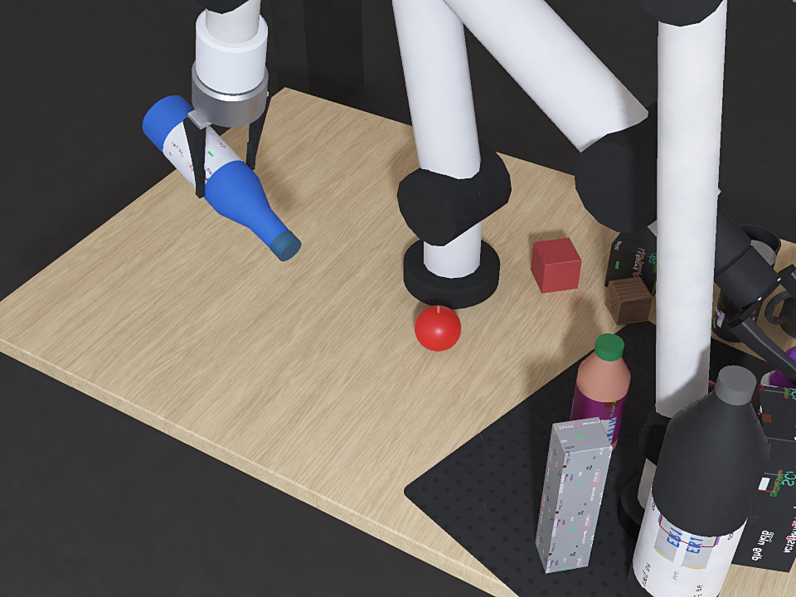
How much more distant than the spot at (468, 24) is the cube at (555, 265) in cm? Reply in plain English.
Around 26.1 cm, I think.

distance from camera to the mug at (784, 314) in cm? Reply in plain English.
The camera is 130.8 cm from the mug at (784, 314).

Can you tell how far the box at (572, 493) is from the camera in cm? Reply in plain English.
About 95.7 cm.

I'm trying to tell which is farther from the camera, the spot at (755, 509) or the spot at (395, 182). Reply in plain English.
The spot at (395, 182) is further.

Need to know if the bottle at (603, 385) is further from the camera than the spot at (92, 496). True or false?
False.

